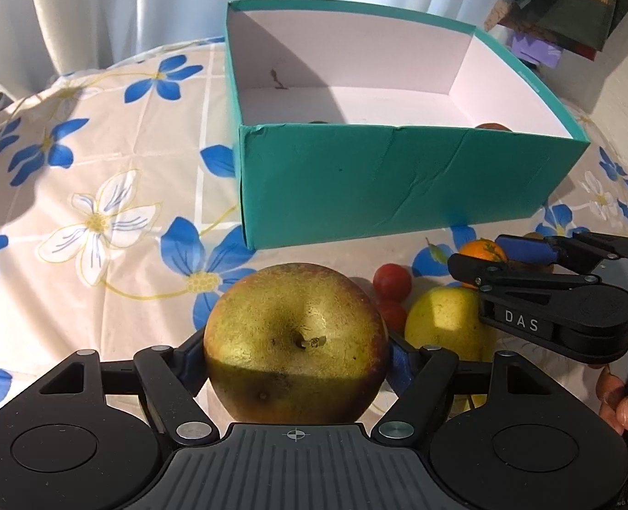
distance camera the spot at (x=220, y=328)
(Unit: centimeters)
I'd estimate 10.5 cm.
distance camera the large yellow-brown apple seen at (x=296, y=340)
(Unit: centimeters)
I'd estimate 10.3 cm.
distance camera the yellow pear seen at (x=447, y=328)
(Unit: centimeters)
I'd estimate 16.9 cm.
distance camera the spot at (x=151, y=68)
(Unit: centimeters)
I'd estimate 34.9 cm.
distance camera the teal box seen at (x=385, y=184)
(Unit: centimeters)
I'd estimate 20.1 cm.
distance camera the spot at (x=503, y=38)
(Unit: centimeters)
I'd estimate 47.9 cm.
